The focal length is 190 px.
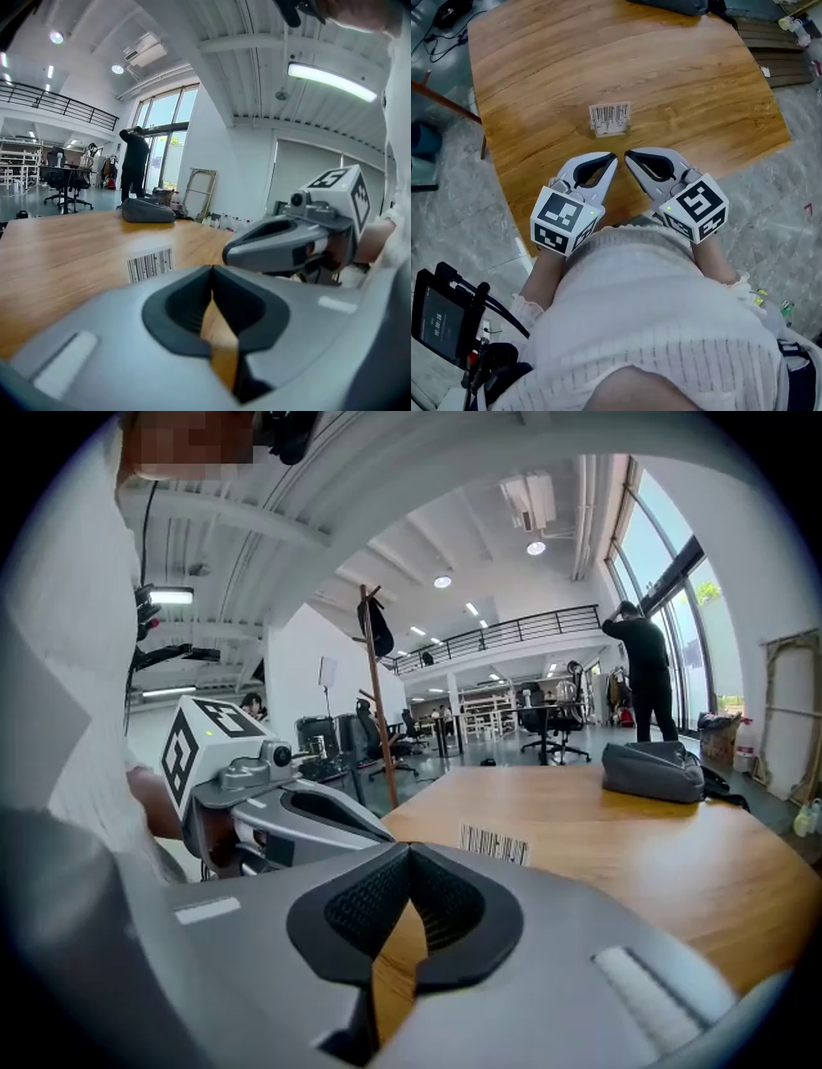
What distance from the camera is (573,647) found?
391.6 cm

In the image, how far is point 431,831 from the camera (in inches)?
17.23

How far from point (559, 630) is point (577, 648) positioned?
68.8 cm

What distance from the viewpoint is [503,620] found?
15.560 ft

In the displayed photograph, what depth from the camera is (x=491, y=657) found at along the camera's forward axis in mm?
5042

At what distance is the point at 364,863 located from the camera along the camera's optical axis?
8.0 cm

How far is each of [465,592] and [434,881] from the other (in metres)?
6.43

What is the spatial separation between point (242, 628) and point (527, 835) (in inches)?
146.47

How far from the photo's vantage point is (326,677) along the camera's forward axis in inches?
96.96

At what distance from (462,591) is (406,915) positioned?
645.0cm

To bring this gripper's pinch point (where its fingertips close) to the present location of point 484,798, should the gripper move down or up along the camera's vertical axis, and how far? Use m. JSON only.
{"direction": "down", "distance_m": 0.105}

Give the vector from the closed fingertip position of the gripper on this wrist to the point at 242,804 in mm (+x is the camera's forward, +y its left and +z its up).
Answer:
(2, 110, 13)

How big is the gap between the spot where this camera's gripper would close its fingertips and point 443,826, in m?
0.39

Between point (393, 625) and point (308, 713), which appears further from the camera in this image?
point (393, 625)

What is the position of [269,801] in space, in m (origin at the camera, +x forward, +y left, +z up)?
(0.123, 0.104, -0.040)

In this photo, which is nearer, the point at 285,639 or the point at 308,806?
the point at 308,806

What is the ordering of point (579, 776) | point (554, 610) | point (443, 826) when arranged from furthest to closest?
point (554, 610) → point (579, 776) → point (443, 826)

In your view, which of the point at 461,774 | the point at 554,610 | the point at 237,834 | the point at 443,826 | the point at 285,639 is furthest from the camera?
the point at 554,610

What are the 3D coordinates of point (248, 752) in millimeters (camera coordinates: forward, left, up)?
(134, 133, -4)

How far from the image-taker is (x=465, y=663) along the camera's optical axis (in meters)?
5.39

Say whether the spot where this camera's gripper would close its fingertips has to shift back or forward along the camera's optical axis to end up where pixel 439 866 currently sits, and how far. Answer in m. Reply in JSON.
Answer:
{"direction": "back", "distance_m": 0.025}

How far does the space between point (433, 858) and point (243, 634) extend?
3606mm

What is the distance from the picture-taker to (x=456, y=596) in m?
4.65

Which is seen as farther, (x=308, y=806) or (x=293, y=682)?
(x=293, y=682)

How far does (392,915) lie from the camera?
0.283ft

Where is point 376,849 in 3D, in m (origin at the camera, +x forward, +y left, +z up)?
(0.093, 0.018, -0.053)

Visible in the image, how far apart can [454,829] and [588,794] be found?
40.5 centimetres
